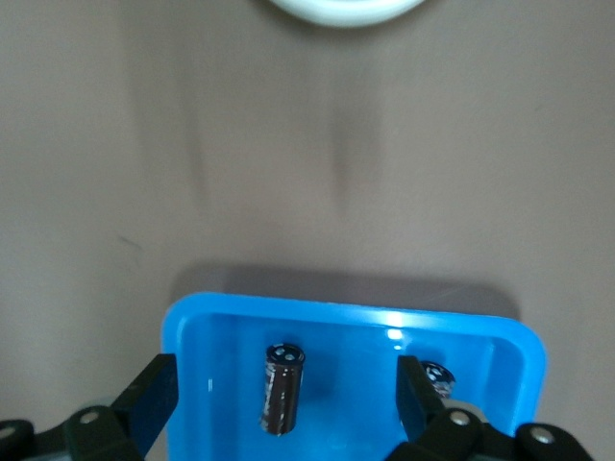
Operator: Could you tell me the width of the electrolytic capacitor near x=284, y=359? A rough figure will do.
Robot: Around 0.02 m.
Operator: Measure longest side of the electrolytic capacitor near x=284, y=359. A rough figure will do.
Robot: Around 0.07 m.
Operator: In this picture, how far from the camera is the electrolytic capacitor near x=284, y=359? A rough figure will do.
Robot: Around 0.26 m.
